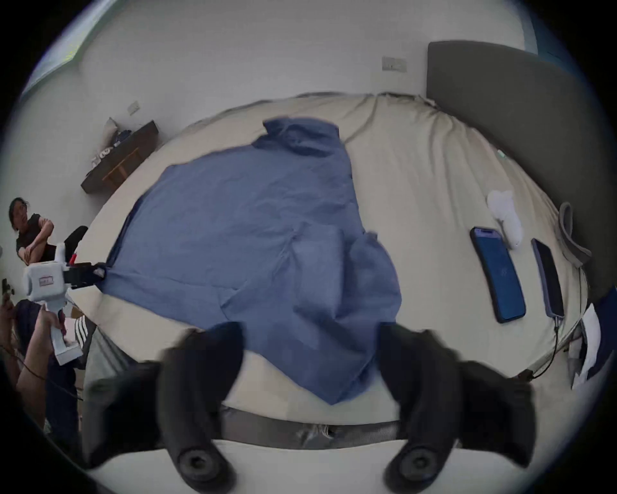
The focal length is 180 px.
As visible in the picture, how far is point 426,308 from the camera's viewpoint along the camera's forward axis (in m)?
0.164

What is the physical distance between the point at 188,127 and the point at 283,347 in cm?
171.9

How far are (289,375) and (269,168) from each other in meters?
0.366

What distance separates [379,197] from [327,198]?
0.084 meters

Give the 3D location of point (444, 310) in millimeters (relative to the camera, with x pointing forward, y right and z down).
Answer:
(158, 151, 70)

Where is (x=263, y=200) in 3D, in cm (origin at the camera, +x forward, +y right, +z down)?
(29.6, -7.7, -8.0)

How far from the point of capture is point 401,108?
636 mm

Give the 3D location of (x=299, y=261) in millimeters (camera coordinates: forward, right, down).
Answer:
(193, -9, 15)

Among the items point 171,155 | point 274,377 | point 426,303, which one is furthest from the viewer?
point 171,155

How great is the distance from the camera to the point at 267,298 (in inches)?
7.54

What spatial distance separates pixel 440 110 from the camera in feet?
2.278

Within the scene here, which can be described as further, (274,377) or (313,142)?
(313,142)

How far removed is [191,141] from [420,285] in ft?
3.481

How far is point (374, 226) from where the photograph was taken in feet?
0.776

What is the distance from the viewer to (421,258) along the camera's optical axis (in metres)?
0.199

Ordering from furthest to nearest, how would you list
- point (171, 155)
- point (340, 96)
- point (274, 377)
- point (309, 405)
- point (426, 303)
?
point (340, 96) > point (171, 155) > point (426, 303) > point (274, 377) > point (309, 405)

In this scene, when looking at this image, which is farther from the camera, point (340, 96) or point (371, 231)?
point (340, 96)

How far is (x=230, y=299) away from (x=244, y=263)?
0.050 meters

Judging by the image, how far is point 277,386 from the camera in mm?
140

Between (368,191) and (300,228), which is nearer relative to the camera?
(300,228)

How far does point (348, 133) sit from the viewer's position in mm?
437

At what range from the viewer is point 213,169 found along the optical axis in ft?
1.354

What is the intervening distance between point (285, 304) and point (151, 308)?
212 mm
